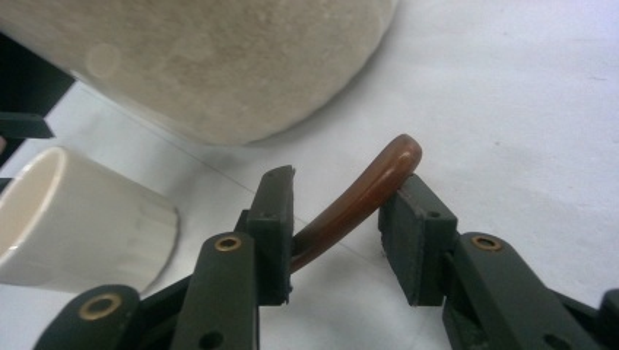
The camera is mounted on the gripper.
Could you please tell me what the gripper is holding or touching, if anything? A curved, reddish-brown handle-like piece
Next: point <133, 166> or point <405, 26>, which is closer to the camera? point <405, 26>
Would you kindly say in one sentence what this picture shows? It shows a dark gripper around a curved brown piece above a white surface, with a pale cup and a large rounded beige object nearby.
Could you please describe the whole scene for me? A dark two-jawed gripper reaches over a white surface, with a smooth, curved reddish-brown piece between its jaws. A pale, cup-like container lies tilted in view on the left, and a large, rounded, mottled beige object fills the upper left. Part of the far left edge is dark.
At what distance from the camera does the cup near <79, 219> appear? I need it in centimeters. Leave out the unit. 13.5
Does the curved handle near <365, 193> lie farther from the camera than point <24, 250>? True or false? false
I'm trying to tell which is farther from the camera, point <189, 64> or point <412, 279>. point <189, 64>
